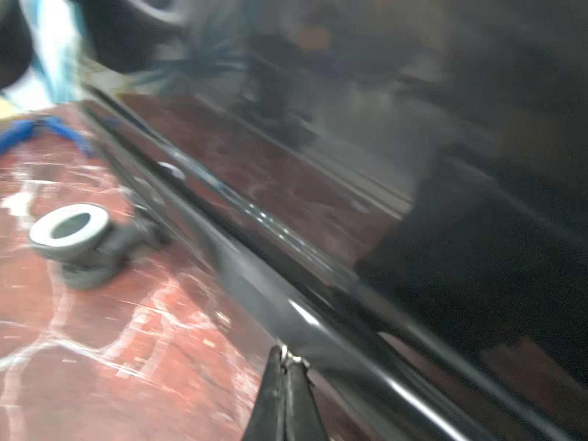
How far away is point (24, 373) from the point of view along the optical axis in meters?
0.165

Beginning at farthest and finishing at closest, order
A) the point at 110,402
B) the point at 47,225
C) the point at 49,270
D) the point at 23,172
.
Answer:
1. the point at 23,172
2. the point at 49,270
3. the point at 47,225
4. the point at 110,402

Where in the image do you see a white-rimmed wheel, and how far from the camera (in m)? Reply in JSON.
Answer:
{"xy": [68, 225], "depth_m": 0.201}

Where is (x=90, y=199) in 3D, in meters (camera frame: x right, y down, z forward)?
(-0.245, -0.024, 0.284)

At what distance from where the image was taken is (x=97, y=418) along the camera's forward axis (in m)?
0.155

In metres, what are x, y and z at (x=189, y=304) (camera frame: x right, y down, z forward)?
(-0.093, 0.069, 0.215)

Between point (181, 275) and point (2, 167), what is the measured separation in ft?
0.988

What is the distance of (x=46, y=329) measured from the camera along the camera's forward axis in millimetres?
185

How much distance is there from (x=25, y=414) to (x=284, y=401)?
202 millimetres

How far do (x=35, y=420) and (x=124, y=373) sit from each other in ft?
0.164

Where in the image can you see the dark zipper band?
(252, 274)

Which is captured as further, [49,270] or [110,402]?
[49,270]

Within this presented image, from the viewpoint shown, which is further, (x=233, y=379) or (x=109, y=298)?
(x=109, y=298)

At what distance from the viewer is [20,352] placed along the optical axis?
0.173 metres

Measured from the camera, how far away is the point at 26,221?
25.1 cm

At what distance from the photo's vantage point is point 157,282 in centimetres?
22.5

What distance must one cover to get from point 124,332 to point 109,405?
4.7cm

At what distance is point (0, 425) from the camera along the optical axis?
146 mm

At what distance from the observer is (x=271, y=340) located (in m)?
0.206
